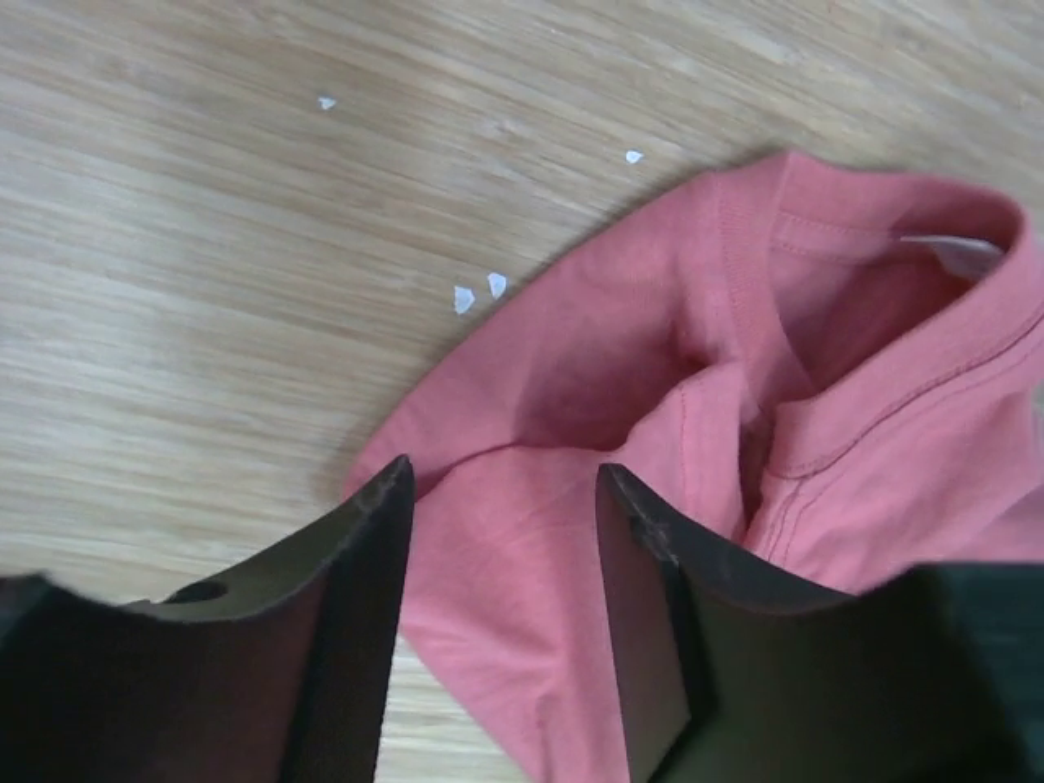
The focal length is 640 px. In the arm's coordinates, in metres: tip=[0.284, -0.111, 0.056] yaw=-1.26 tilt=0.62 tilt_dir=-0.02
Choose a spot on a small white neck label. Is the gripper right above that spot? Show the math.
Small white neck label: at (969, 260)
Spot straight below the gripper: (477, 417)
Offset right in the picture ≈ 0.146 m
Offset up in the picture ≈ 0.046 m
Picture right, in the arm's axes = (cos(yaw), sin(yaw)) = (cos(-1.26), sin(-1.26)) = (0.306, -0.952)
Picture up, in the arm's axes = (-sin(yaw), cos(yaw)) = (0.952, 0.306)
Move = offset right × picture right + offset up × picture up = 0.146 × (0.306, -0.952) + 0.046 × (0.952, 0.306) = (0.088, -0.125) m
New position = tip + move = (0.284, -0.111) + (0.088, -0.125) = (0.372, -0.236) m
Distance to move = √(0.088² + (-0.125)²) = 0.153 m
Lined up (within 0.02 m)? 0.153 ≥ 0.02, so no
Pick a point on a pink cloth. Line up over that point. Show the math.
Pink cloth: at (785, 362)
Spot straight below the gripper: (477, 417)
Offset right in the picture ≈ 0.093 m
Offset up in the picture ≈ 0.014 m
Picture right, in the arm's axes = (cos(yaw), sin(yaw)) = (cos(-1.26), sin(-1.26)) = (0.306, -0.952)
Picture up, in the arm's axes = (-sin(yaw), cos(yaw)) = (0.952, 0.306)
Move = offset right × picture right + offset up × picture up = 0.093 × (0.306, -0.952) + 0.014 × (0.952, 0.306) = (0.042, -0.084) m
New position = tip + move = (0.284, -0.111) + (0.042, -0.084) = (0.326, -0.195) m
Distance to move = √(0.042² + (-0.084)²) = 0.094 m
Lined up already (within 0.02 m)? 0.094 ≥ 0.02, so no
